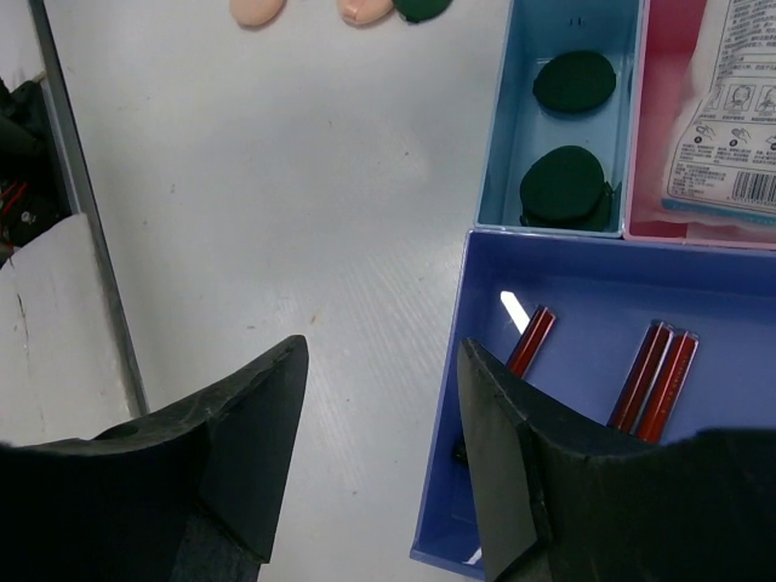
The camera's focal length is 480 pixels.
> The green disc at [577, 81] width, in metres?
About 0.052 m
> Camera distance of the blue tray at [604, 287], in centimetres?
About 28.9 cm
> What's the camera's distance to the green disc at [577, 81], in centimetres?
About 32.1 cm
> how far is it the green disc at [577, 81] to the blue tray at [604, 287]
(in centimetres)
About 14.4 cm
